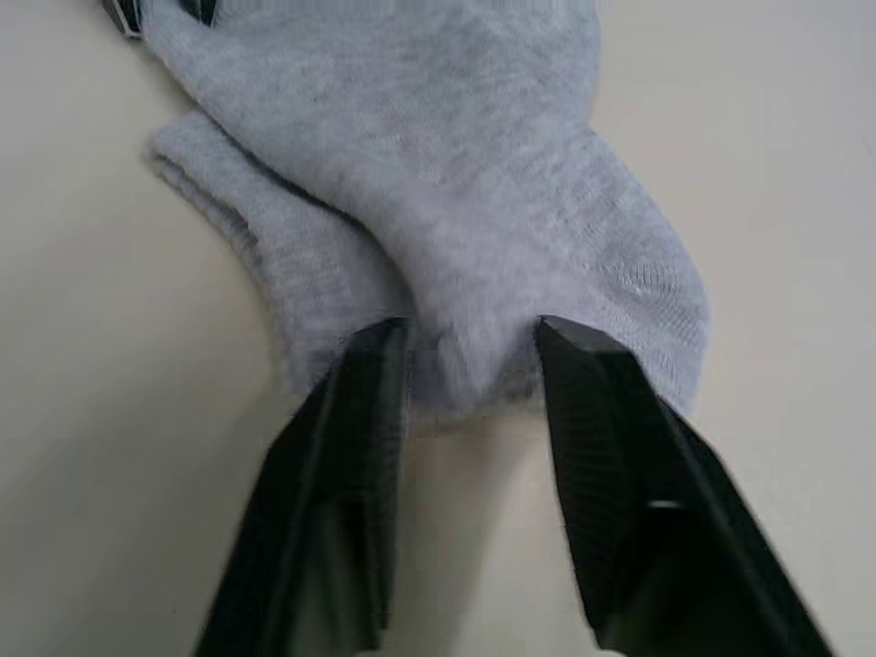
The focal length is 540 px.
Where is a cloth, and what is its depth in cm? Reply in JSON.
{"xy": [393, 160], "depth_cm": 12.0}
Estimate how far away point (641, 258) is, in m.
0.125
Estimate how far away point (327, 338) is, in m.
0.101
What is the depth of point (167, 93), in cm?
14.0
